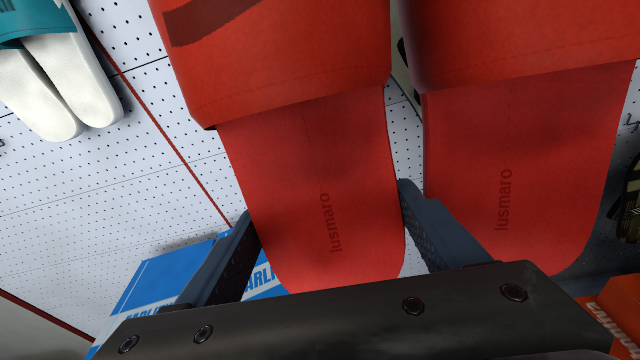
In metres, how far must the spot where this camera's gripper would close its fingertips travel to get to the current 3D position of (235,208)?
0.53

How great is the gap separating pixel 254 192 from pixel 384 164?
0.07m

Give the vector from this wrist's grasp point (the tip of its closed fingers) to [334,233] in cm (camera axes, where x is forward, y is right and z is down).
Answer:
(-1.1, 0.4, 1.4)

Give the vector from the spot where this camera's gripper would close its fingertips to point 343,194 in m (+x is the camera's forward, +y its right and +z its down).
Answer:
(-0.018, 0.009, -0.009)

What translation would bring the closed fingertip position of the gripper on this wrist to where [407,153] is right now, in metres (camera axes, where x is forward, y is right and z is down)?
(0.393, 0.194, -0.077)

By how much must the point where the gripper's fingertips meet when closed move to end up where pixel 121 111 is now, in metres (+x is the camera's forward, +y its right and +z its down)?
(0.281, -0.361, -0.141)

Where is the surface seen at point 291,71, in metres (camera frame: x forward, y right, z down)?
(0.073, -0.009, -0.033)

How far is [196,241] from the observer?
700 millimetres

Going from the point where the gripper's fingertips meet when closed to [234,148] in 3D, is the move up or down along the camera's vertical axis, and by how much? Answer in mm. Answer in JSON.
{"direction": "up", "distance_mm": 34}

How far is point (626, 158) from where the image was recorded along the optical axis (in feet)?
1.85

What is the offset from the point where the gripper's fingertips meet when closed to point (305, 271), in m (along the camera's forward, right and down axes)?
(-0.004, -0.013, 0.039)

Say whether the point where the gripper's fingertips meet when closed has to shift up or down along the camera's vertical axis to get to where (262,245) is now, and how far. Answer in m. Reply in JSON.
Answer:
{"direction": "down", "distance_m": 0.021}

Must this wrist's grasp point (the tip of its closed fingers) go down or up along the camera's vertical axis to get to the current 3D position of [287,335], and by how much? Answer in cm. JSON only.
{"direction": "down", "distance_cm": 1.7}

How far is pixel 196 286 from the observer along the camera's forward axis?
9.5 cm

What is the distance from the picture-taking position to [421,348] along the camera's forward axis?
4.5cm

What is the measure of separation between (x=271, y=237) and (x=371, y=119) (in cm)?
8.6

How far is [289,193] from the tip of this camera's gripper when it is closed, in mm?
29

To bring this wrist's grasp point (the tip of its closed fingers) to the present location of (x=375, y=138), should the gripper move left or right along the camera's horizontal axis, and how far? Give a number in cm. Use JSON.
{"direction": "right", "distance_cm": 2.3}

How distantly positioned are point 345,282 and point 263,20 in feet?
0.45

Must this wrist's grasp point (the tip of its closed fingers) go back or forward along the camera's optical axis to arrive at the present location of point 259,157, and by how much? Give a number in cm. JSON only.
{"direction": "back", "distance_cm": 2.2}
